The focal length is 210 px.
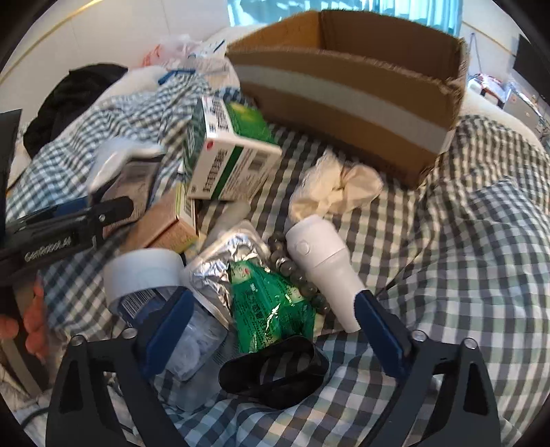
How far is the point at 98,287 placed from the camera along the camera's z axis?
15.5cm

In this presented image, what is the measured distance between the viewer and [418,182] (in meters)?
0.173

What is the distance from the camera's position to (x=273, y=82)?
190 mm

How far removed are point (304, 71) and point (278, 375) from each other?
0.247 meters

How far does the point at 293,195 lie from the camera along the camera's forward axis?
0.576ft

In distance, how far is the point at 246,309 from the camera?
0.139 m

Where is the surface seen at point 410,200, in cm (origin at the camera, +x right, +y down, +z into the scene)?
(14.5, -3.0, 18.9)

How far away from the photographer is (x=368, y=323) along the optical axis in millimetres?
82

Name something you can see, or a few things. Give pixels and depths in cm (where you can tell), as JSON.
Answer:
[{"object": "bed", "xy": [463, 261]}, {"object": "foil pack", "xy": [220, 261], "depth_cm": 16.3}, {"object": "green sachet", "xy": [271, 303], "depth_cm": 13.8}, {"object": "crumpled tissue", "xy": [337, 189], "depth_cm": 18.5}, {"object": "green-and-white box", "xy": [226, 154], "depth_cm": 15.6}, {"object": "open cardboard box", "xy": [347, 92], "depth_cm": 14.1}]

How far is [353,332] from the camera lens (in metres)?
0.143

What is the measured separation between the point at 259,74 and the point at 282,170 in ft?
0.385

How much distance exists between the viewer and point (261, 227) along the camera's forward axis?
195 millimetres

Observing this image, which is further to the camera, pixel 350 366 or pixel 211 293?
pixel 211 293

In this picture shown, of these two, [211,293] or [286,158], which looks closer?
[211,293]

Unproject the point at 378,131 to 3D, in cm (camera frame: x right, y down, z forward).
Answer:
(9.3, -8.6, 15.6)

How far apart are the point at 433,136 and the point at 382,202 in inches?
3.51

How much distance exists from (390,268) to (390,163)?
4.09 inches

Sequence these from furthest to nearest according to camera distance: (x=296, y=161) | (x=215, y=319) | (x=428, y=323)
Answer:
(x=296, y=161) > (x=215, y=319) > (x=428, y=323)
